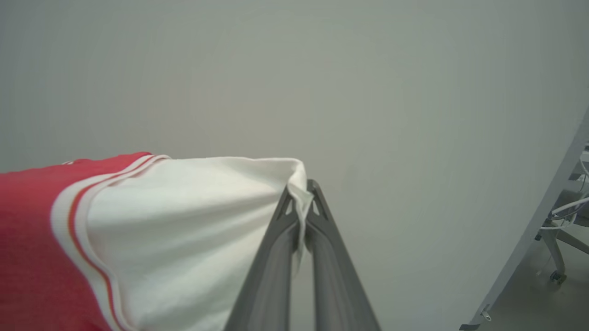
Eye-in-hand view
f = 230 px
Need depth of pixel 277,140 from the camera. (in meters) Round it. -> About 0.34 meters.
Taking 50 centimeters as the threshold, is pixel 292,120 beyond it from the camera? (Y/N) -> N
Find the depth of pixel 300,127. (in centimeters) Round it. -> Its depth is about 33 centimeters.
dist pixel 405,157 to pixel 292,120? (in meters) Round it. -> They're about 0.18 meters apart.
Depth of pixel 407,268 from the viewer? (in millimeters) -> I'd say 413 millimeters.
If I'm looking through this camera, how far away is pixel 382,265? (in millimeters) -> It's 416 millimeters away.
